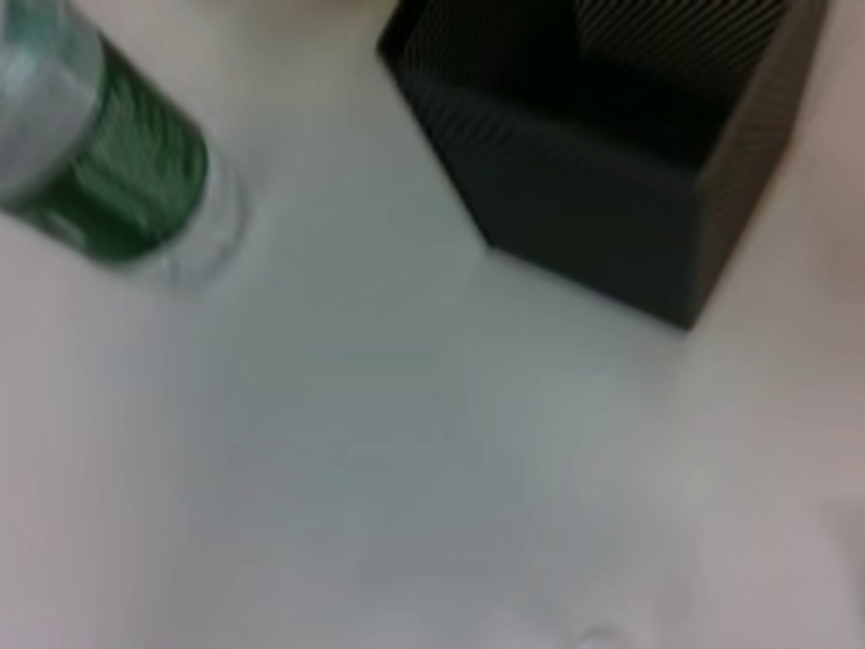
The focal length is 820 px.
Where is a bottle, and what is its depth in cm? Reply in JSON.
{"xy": [106, 168], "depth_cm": 23.5}
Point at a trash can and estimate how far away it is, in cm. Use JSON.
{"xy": [599, 172], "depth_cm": 16.4}
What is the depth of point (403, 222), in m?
0.279
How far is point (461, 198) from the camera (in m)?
0.229
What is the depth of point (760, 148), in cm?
19.4
